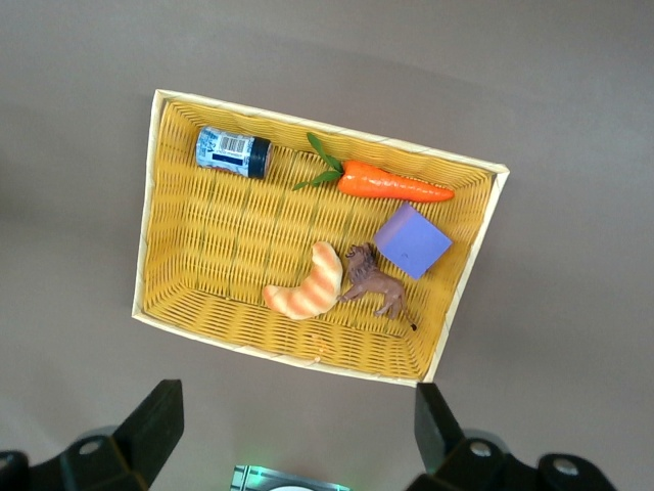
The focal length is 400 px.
For alignment with the yellow basket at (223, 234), is a rightward move of the end effector required?
a) No b) Yes
Answer:
a
Can you tell me the distance from the gripper's fingers to the croissant?
a) 33.9 centimetres b) 49.2 centimetres
Answer:
a
Does the hand have to go higher or lower in its camera image to point at the yellow basket?
a) up b) down
Answer:
a
how much further forward from the fingertips to the yellow basket
a) 16.2 centimetres b) 36.3 centimetres c) 54.2 centimetres d) 24.3 centimetres
Answer:
b
